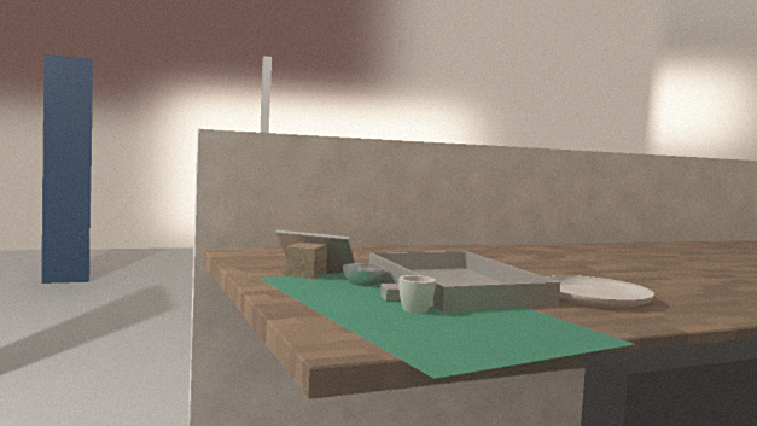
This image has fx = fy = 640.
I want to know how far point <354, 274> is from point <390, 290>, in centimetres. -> About 10 cm.
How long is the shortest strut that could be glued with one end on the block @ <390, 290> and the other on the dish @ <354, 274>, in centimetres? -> About 5 cm.
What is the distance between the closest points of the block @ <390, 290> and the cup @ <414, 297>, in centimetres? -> About 2 cm.
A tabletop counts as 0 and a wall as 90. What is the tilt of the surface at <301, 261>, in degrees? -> About 90 deg.
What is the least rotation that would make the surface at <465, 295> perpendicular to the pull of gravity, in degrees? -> About 90 deg.
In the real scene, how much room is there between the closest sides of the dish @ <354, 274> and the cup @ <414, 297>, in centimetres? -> About 11 cm.
